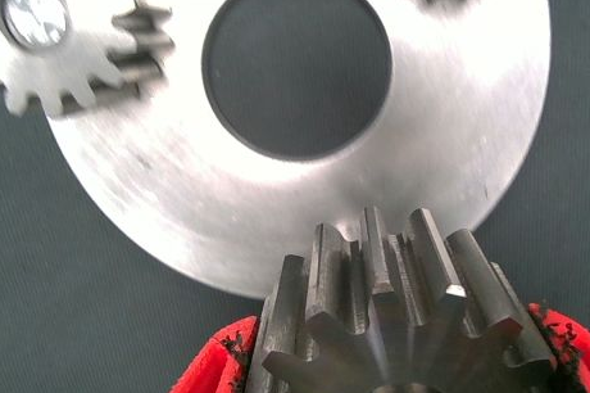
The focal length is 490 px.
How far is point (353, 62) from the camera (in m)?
0.136
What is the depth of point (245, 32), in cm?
13.2
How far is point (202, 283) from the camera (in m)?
0.151
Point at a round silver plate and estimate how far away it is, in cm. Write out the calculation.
Location: (217, 207)
Opposite edges: (144, 94), (544, 94)
Span in the image = 544 - 144 = 400 px
Real span: about 10.8 cm
Distance = focal length * real span / span in the image = 490 * 10.8 / 400 = 13.2 cm
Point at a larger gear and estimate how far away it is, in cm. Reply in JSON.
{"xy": [402, 367], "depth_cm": 7.4}
